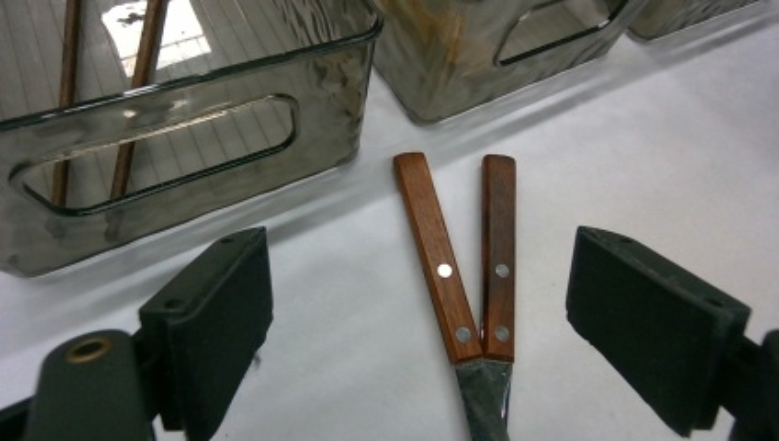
At its longest, the wooden handle at (412, 171) measures roughly 9.5 centimeters.
The wooden handle at (412, 171) sits 18.8 centimeters from the camera.
The breadth of the wooden handle at (412, 171) is about 1.4 centimeters.
